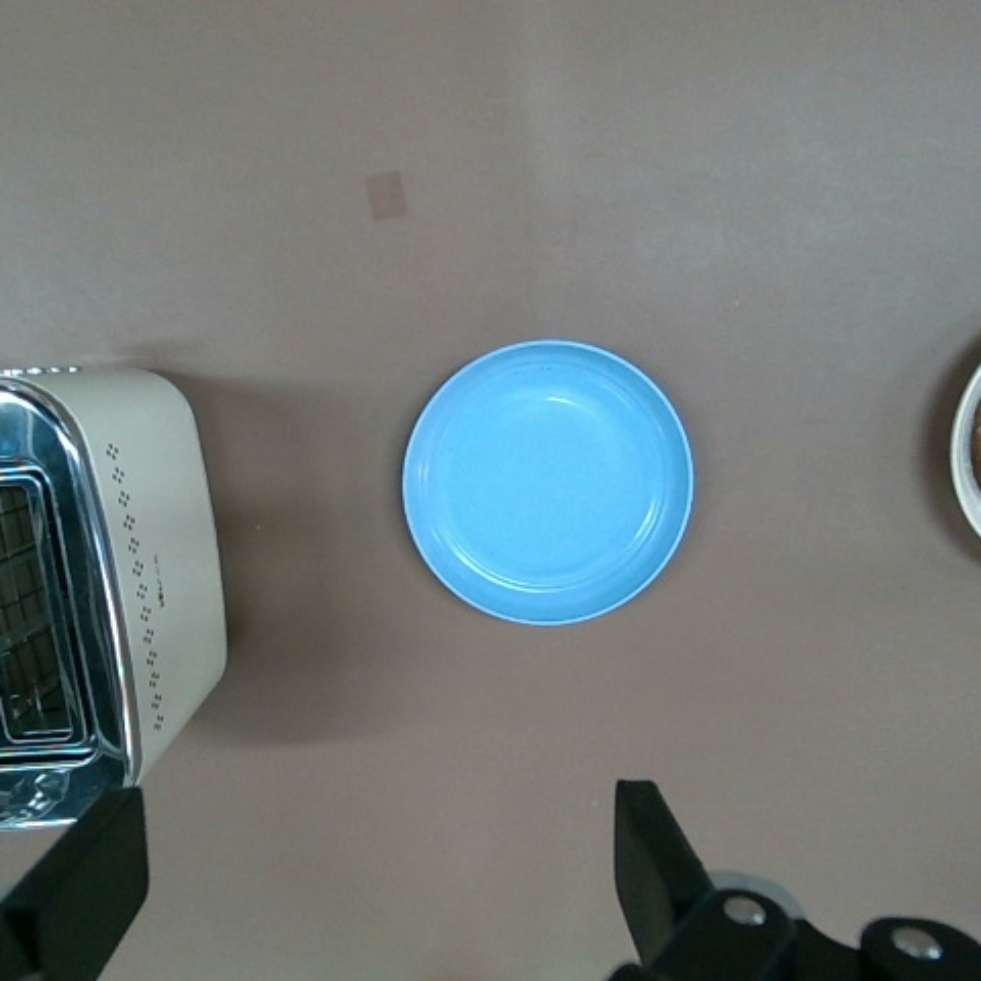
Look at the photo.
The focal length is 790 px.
if the gripper shifts left, is it moving away from the cream-and-chrome toaster?
(A) No (B) Yes
(A) No
Moving left or right — which one takes the gripper toward the blue plate at (548, 460)?
(A) left (B) right
(B) right
Would going 500 mm forward take the gripper's fingertips beyond the cream-and-chrome toaster?
(A) No (B) Yes
(B) Yes
